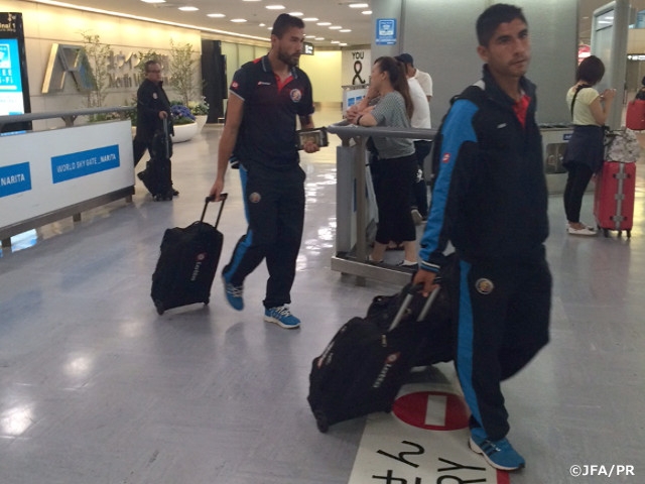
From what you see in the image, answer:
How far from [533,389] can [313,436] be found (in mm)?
1034

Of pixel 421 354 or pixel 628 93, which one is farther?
pixel 628 93

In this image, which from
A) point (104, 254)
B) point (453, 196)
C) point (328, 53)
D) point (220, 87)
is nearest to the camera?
point (453, 196)

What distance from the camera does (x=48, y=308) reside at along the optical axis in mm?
4062

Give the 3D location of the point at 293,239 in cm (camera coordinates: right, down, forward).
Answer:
(-15, -1, 360)

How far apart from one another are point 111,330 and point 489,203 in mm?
2385

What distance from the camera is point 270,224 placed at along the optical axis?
3.48m

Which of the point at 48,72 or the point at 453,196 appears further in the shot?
the point at 48,72

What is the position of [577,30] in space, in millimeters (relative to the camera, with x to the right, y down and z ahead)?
(3170, -2620, 8320)

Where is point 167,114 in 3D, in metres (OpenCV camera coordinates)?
(-1.77, -1.46, 7.66)

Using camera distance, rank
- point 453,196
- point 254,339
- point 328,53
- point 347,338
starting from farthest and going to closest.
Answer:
point 328,53, point 254,339, point 347,338, point 453,196

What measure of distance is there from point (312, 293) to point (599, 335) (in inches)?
67.3

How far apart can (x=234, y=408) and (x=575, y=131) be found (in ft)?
13.8

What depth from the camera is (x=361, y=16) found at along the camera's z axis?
58.5ft

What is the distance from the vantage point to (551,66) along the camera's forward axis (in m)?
8.42

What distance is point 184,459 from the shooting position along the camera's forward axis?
2.42 m

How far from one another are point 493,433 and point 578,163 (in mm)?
3971

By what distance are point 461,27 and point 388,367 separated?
7.00 m

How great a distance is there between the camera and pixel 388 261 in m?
5.13

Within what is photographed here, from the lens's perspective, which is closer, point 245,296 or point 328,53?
point 245,296

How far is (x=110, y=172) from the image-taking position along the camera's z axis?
280 inches

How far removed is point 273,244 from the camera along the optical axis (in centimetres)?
356

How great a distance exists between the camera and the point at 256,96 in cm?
341
